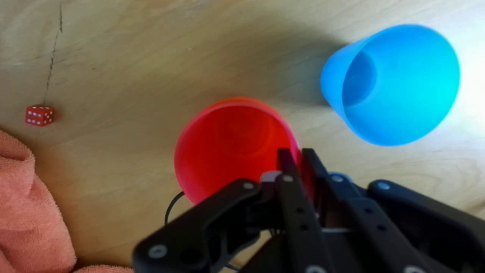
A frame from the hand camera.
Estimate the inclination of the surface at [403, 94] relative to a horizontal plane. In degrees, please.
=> about 88°
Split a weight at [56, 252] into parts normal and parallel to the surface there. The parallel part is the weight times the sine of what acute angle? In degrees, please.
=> about 34°
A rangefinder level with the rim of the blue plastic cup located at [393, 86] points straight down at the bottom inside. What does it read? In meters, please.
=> about 0.083 m
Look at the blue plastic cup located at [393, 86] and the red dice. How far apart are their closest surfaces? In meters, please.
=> about 0.241 m
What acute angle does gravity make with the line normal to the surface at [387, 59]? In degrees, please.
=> about 82°
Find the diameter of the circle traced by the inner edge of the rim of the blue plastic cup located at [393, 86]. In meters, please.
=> about 0.069 m
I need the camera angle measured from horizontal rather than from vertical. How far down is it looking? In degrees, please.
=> about 73°
